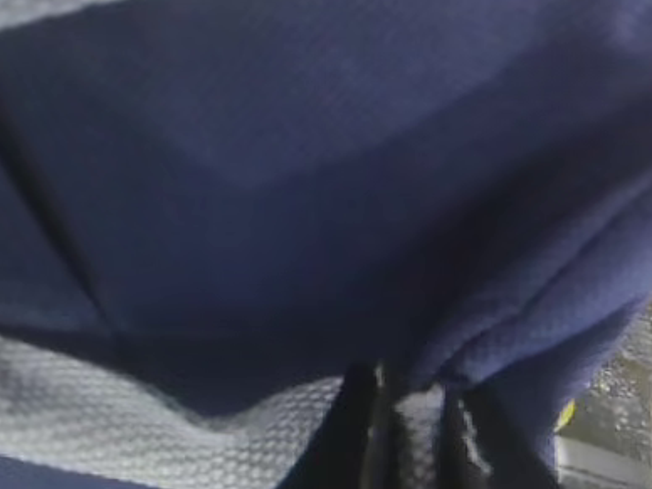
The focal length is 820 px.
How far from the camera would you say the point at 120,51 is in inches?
4.13

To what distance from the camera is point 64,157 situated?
11.2cm

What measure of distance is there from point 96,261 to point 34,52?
0.104ft

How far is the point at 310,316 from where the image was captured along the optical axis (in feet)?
0.445

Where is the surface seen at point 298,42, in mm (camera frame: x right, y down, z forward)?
(-4, -27, 109)

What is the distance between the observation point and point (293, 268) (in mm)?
130

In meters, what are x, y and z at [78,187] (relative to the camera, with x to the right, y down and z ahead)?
(-0.033, -0.008, 0.114)

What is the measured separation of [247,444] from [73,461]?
25mm

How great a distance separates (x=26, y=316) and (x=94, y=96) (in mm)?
35

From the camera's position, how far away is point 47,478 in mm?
133

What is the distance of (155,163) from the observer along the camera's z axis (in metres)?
0.114

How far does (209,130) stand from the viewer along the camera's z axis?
11.3cm

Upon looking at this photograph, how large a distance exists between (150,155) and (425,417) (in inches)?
1.98

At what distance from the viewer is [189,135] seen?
0.370 feet

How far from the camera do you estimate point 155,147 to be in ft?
0.370

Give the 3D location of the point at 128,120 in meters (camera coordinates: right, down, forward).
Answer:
(-0.026, -0.016, 0.110)

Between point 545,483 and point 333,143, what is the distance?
56 millimetres
